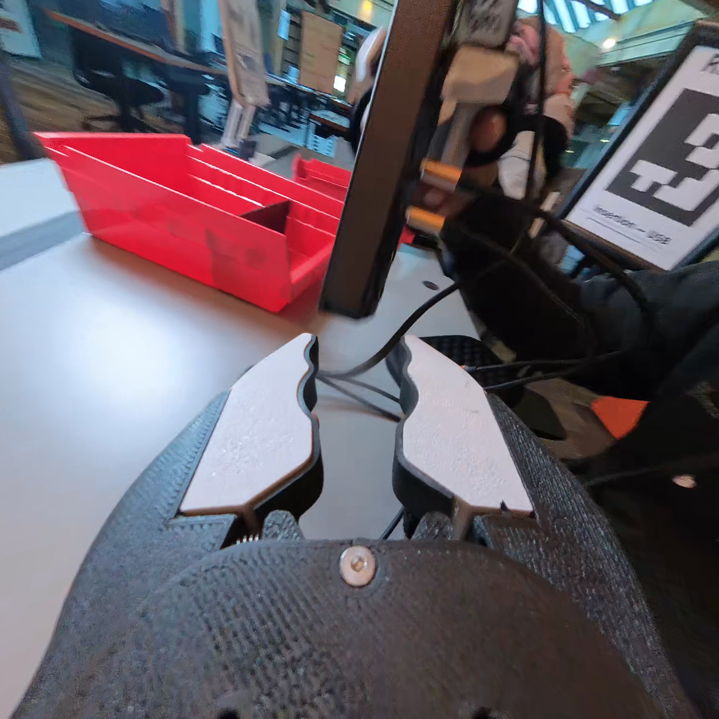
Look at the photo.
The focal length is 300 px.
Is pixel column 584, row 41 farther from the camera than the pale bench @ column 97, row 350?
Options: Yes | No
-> Yes
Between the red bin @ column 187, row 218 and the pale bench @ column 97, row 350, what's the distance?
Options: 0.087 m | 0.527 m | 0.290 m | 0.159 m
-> 0.159 m
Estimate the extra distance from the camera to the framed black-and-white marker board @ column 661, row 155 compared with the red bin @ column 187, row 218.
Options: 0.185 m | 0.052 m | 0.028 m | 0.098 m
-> 0.185 m
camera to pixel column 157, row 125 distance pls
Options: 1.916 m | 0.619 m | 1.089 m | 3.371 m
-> 3.371 m
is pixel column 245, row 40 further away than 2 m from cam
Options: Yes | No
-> No
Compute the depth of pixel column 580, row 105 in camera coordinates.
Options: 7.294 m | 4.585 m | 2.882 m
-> 4.585 m
